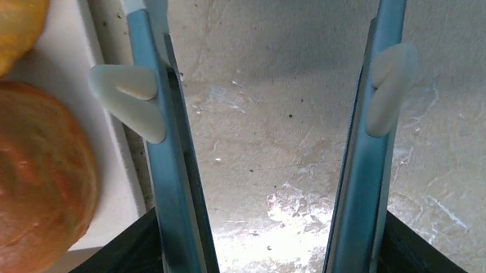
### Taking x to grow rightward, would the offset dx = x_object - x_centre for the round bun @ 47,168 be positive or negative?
Negative.

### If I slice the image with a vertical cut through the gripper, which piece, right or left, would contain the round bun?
Left.

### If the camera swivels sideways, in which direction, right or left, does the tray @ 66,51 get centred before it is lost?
Left.

